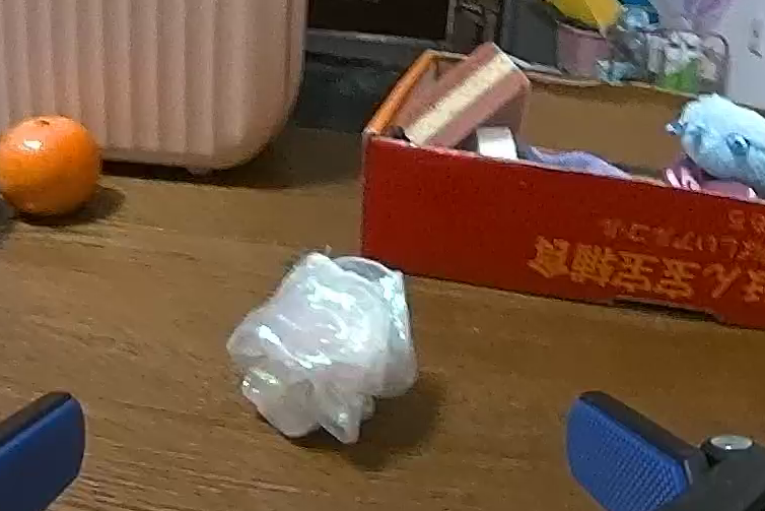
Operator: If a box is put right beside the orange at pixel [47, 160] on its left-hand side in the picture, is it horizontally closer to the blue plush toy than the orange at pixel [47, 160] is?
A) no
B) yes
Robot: A) no
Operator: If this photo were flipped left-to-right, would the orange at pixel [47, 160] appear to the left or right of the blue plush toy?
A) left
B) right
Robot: B) right
